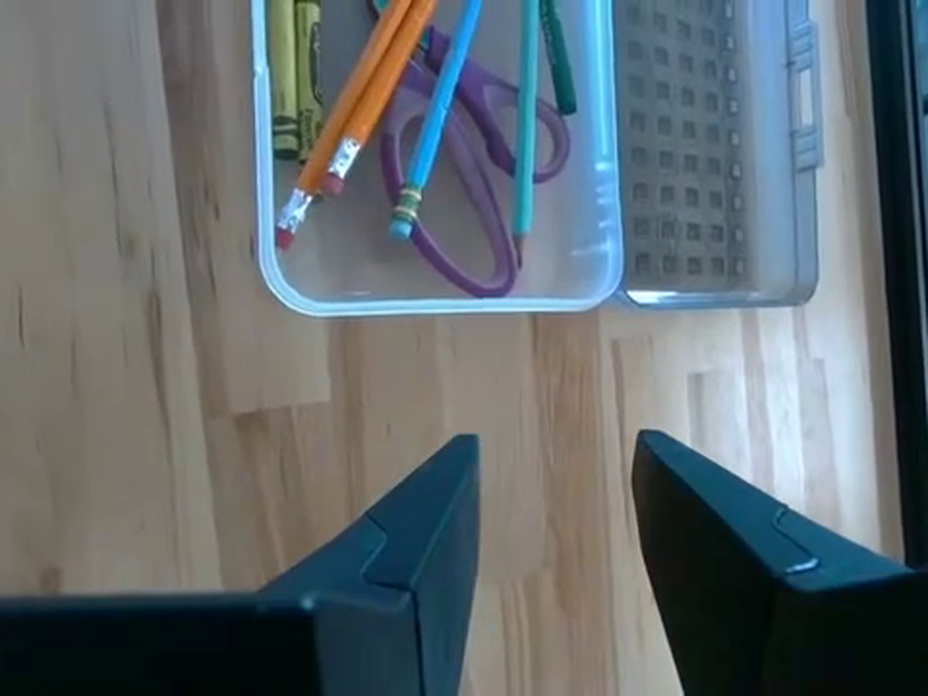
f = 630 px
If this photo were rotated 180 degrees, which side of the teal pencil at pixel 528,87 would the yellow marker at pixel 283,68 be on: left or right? Right.
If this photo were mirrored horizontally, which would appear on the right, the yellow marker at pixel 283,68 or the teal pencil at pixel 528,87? The yellow marker.
